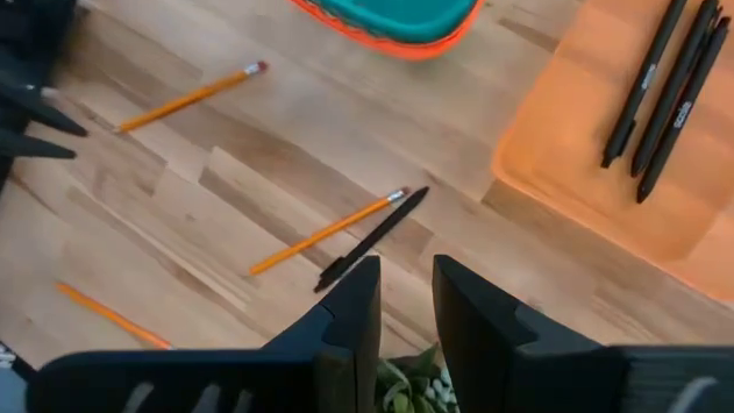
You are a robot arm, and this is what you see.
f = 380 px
What distance separates the pen at (370, 240) from the camera in mm? Answer in JSON. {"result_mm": 348}
The point at (497, 308) or the point at (563, 109), which one's closer? Answer in JSON. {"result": "point at (497, 308)"}
Is the point at (216, 33) at a shallower depth than the orange tray at (600, 171)? Answer in JSON. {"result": false}
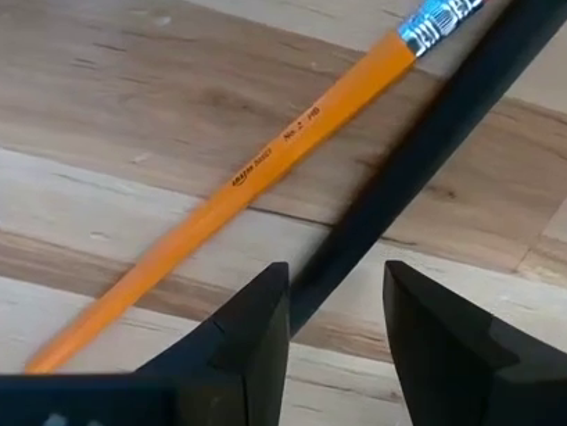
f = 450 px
What distance separates the black pen at (444, 128) from the camera in mm? Answer in JSON. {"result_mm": 93}
The point at (490, 276) or the point at (412, 325), which one's closer? Answer in JSON. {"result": "point at (412, 325)"}
Is the orange pencil at (250, 174) at a shallower depth than the point at (512, 27)? Answer in JSON. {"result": false}
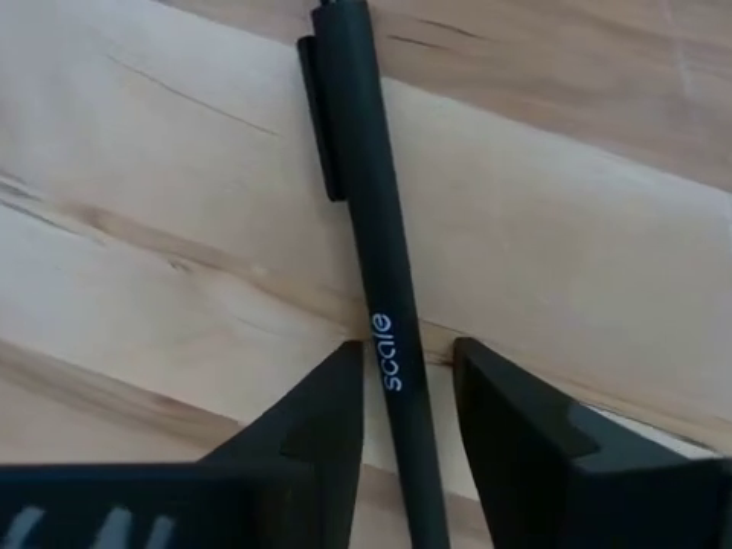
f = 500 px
What distance separates the point at (49, 418) from the camera in mm? Answer in JSON. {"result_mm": 133}
The point at (703, 310) or the point at (221, 424), which one's closer? Answer in JSON. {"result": "point at (703, 310)"}
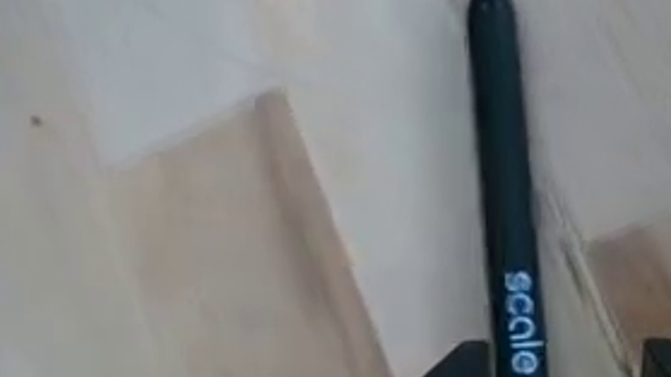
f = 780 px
What distance separates the point at (352, 313) from the camera in mm? Answer in JSON. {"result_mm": 154}
The point at (193, 337) or the slim pen at (515, 286), which one's closer? Answer in JSON. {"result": "slim pen at (515, 286)"}
